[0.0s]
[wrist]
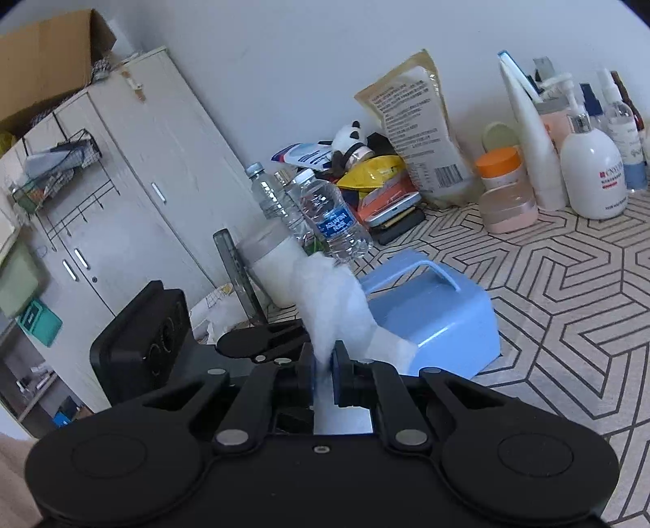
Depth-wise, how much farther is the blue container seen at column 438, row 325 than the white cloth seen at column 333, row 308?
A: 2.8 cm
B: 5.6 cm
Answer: A
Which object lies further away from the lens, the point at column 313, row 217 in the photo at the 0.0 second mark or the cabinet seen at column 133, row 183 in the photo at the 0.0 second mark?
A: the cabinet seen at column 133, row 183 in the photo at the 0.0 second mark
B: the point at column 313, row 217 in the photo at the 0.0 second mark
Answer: A
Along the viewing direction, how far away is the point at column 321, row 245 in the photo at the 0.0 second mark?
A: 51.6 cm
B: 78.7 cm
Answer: A
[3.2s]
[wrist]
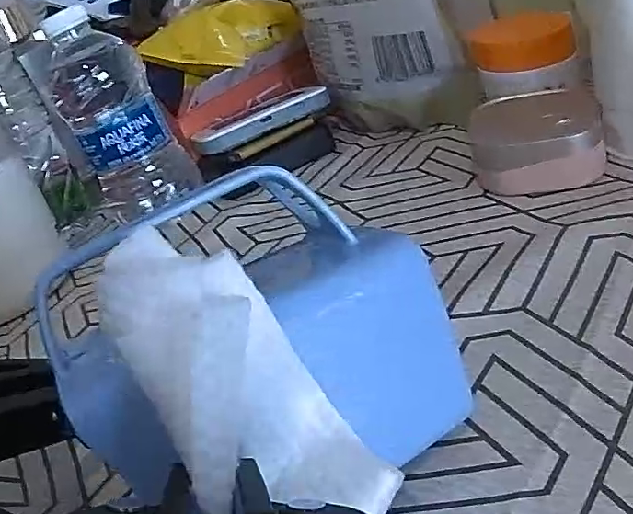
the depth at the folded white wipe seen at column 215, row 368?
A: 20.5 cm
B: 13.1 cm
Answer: B
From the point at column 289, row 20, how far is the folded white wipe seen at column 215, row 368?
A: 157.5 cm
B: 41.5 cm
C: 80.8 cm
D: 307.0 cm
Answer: B
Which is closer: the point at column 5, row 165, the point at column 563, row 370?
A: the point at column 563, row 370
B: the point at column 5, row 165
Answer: A
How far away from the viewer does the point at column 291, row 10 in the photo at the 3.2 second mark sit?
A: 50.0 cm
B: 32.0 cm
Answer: A
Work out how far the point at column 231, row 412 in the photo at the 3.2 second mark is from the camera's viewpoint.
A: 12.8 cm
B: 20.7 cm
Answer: A
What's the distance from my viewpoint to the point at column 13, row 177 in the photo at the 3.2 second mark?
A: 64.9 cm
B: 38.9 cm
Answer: B
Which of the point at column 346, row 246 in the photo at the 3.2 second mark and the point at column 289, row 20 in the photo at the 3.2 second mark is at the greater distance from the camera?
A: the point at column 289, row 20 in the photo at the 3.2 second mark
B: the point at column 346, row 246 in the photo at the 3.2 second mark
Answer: A
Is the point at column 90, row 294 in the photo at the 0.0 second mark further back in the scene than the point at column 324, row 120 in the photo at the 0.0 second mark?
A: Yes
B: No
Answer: A
